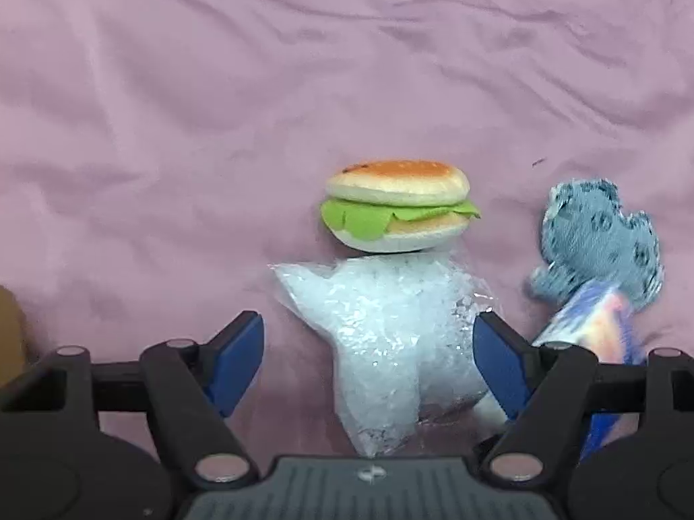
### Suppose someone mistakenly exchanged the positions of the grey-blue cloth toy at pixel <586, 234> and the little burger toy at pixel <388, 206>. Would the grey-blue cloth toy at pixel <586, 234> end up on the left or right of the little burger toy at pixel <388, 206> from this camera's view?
left

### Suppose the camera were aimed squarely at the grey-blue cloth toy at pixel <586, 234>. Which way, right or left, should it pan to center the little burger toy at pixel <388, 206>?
left

